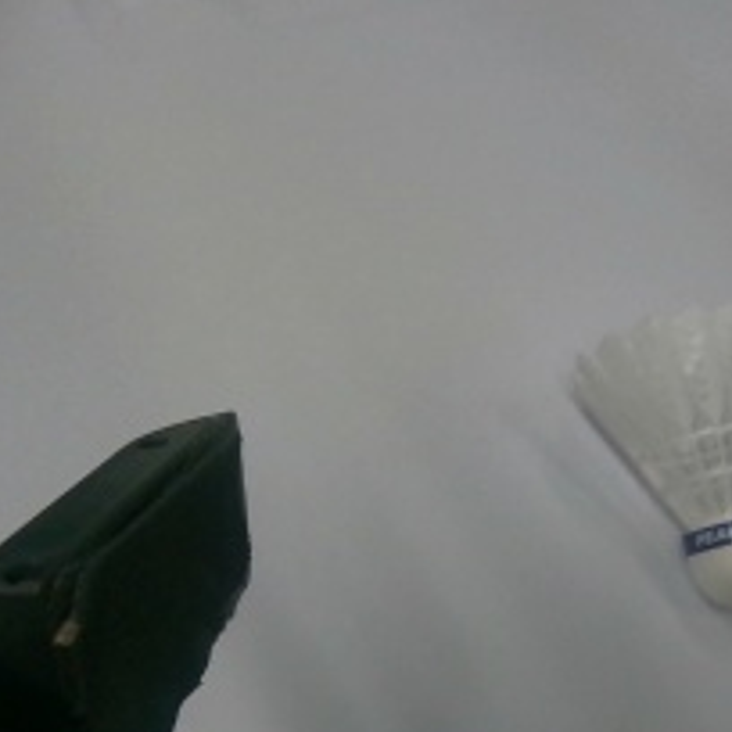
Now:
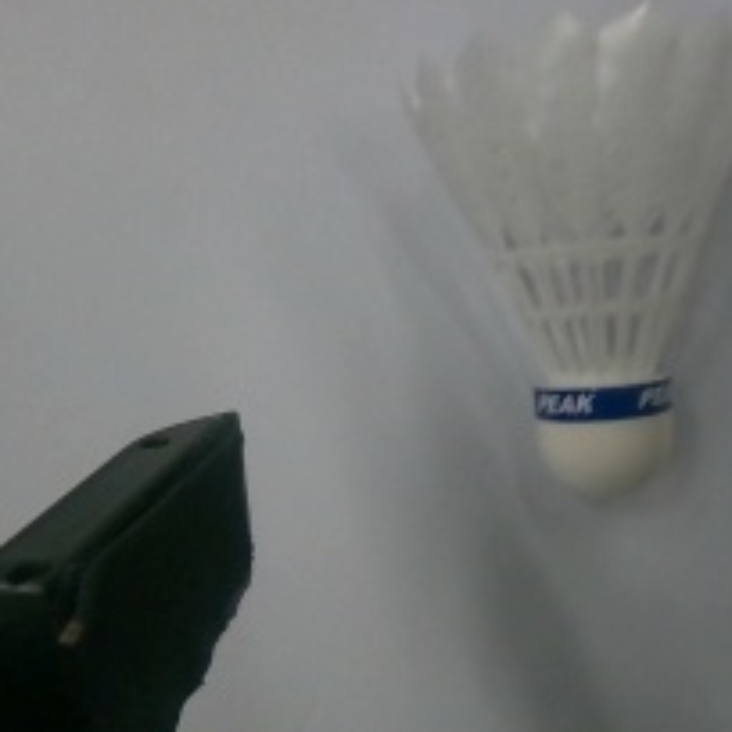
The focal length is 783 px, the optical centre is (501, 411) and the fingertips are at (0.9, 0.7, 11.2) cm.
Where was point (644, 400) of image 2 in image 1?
out of view
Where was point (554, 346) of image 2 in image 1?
[699, 500]
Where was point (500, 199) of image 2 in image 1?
[663, 407]
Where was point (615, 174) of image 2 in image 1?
out of view
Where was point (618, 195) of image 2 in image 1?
out of view
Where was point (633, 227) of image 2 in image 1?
out of view
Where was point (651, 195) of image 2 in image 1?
out of view
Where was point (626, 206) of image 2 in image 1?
out of view
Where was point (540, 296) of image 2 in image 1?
[693, 467]
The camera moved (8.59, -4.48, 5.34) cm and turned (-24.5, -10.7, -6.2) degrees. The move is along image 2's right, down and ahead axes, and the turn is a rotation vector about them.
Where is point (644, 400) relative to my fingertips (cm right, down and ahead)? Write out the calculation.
In image 1: out of view, so can't triangulate
Depth by eye: about 13.7 cm
Right of the camera = (x - centre x) * depth / focal length = (644 - 501) * 13.7 / 783 = 2.5 cm
Down from the camera = (y - centre y) * depth / focal length = (400 - 411) * 13.7 / 783 = -0.2 cm
Offset = (right, down, depth) - fingertips = (2.5, -0.2, 13.7) - (0.9, 0.7, 11.2) = (1.6, -0.9, 2.5) cm
Would the fingertips close on that exact spot? no
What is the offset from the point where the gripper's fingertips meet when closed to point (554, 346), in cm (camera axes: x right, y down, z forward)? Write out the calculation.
In image 1: (699, 500)
Lens distortion: small
Corrected for the turn = (699, 500) rotated by (24.5, 10.7, 6.2) degrees = (885, 183)
Shift in x = 885 - 554 = 331 px
Pixels from centre = 885 - 501 = 384 px
Depth = (focal length * move right - pixels from centre * move ahead) / shift = (783 * 8.59 - 384 * 5.34) / 331 = (6725.97 - 2050.56) / 331 = 4675.41 / 331 = 14.1 cm
Right of the camera = (x - centre x) * depth / focal length = (554 - 501) * 14.1 / 783 = 1.0 cm
Down from the camera = (y - centre y) * depth / focal length = (346 - 411) * 14.1 / 783 = -1.2 cm
Offset = (right, down, depth) - fingertips = (1.0, -1.2, 14.1) - (0.9, 0.7, 11.2) = (0.1, -1.9, 2.9) cm
Would the fingertips close on that exact spot? no
